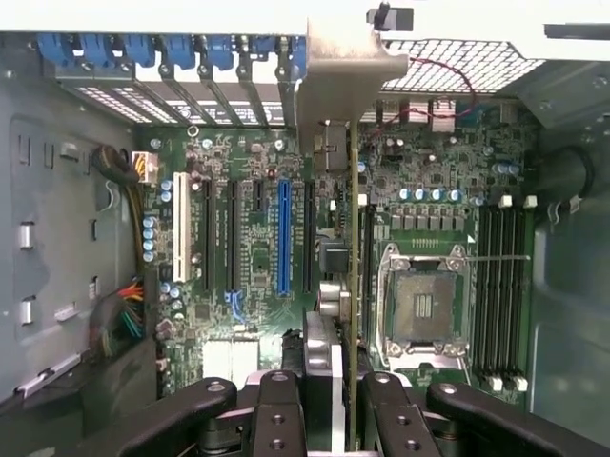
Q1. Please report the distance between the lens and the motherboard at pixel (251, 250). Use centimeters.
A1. About 30.6 cm from the camera.

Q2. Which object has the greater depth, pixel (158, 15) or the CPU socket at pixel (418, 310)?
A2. It would be the CPU socket at pixel (418, 310).

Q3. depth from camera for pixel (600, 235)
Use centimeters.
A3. About 23.9 cm.

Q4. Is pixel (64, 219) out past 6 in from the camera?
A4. yes

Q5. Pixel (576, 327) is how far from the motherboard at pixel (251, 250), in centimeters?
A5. My estimate is 24.4 cm.

